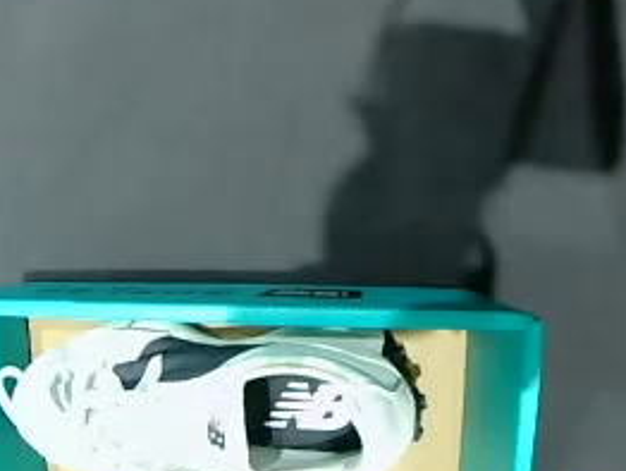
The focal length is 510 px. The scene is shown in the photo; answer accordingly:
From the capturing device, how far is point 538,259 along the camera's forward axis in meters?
0.338

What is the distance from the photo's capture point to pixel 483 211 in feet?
1.128

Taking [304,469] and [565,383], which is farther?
[565,383]

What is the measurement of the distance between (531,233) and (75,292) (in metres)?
0.309

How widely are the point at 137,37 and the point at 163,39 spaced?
0.026 metres

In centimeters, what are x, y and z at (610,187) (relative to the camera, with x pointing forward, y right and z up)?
(33.2, 22.0, 4.2)

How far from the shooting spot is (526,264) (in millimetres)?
338

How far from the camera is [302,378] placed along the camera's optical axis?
1.002 ft

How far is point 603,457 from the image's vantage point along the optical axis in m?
0.324

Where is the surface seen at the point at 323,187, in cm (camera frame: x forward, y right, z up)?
(35.9, 0.7, 3.4)

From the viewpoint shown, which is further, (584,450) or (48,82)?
(48,82)

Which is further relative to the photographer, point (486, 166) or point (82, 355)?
point (486, 166)

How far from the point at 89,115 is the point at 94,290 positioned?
16.3 cm

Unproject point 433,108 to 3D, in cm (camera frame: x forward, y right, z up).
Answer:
(35.1, 8.4, 9.3)

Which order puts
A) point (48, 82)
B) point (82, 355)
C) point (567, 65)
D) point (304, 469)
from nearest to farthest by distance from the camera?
point (304, 469) → point (82, 355) → point (567, 65) → point (48, 82)

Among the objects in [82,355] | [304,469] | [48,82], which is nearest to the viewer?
[304,469]

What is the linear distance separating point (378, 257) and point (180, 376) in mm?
159

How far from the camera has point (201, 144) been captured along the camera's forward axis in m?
0.371

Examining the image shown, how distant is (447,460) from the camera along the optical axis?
13.26 inches

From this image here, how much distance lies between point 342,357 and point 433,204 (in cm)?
13.9

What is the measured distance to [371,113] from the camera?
14.03 inches

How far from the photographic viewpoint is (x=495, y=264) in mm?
342
